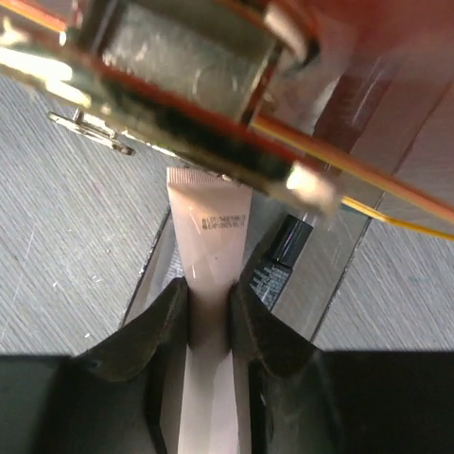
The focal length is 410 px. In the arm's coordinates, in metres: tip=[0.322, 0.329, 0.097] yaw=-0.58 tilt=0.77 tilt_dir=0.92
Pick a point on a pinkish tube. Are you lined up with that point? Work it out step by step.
Pinkish tube: pixel (209, 232)
Going straight down, the gripper lands at: (207, 281)
Error right in the image: about 0.000 m
Error up in the image: about 0.020 m
Image right, in the arm's axes = (cos(yaw), sin(yaw)) = (cos(-0.58), sin(-0.58)) = (0.836, -0.548)
Image up, in the arm's axes = (-sin(yaw), cos(yaw)) = (0.548, 0.836)
Move = error right * image right + error up * image up = 0.000 * (0.836, -0.548) + 0.020 * (0.548, 0.836) = (0.011, 0.017) m
Target = tip + move = (0.322, 0.329) + (0.011, 0.017) = (0.333, 0.346) m
Distance to move = sqrt(0.011^2 + 0.017^2) = 0.02025 m
Lined up (within 0.02 m)? 0.02025 >= 0.02, so no
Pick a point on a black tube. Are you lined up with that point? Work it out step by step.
Black tube: pixel (282, 257)
Going straight down, the gripper lands at: (207, 281)
Error right in the image: about 0.045 m
Error up in the image: about -0.004 m
Image right, in the arm's axes = (cos(yaw), sin(yaw)) = (cos(-0.58), sin(-0.58)) = (0.836, -0.548)
Image up, in the arm's axes = (-sin(yaw), cos(yaw)) = (0.548, 0.836)
Move = error right * image right + error up * image up = 0.045 * (0.836, -0.548) + (-0.004) * (0.548, 0.836) = (0.035, -0.028) m
Target = tip + move = (0.322, 0.329) + (0.035, -0.028) = (0.357, 0.301) m
Distance to move = sqrt(0.035^2 + (-0.028)^2) = 0.045 m
Lined up (within 0.02 m)? 0.045 >= 0.02, so no
